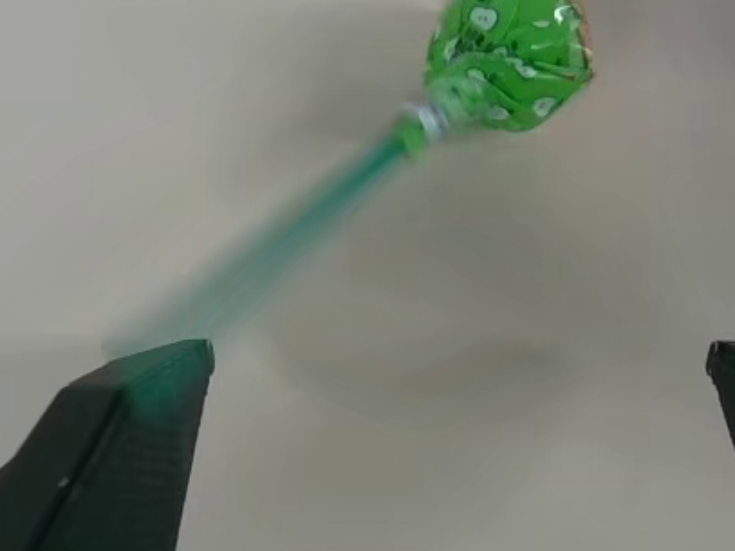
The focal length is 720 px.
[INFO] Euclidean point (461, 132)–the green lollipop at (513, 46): 0.019 metres
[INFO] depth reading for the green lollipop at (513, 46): 0.116 metres
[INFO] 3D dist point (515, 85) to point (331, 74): 0.034 metres
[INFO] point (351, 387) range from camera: 0.120 metres
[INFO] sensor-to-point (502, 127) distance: 0.124 metres
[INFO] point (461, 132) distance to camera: 0.130 metres
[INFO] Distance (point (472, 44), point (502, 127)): 0.015 metres
